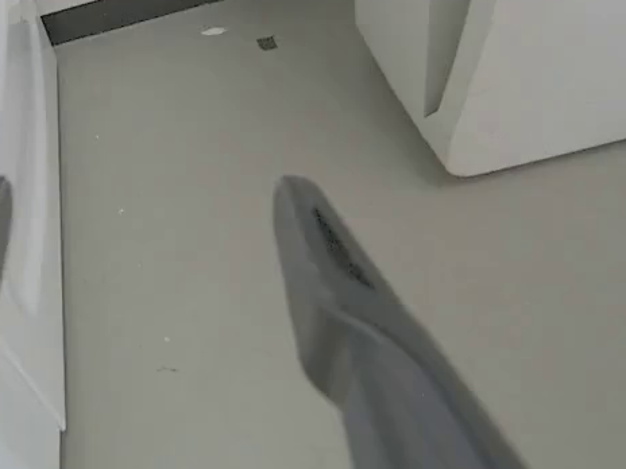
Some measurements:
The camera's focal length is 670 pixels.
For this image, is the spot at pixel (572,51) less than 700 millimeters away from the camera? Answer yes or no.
yes

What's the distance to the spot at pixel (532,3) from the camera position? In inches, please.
15.7 inches

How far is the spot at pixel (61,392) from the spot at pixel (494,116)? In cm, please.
33.4 centimeters

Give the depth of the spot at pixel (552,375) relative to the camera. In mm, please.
447 millimeters

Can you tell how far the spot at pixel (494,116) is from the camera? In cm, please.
47.4 centimeters

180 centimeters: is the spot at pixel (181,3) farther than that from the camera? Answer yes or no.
no

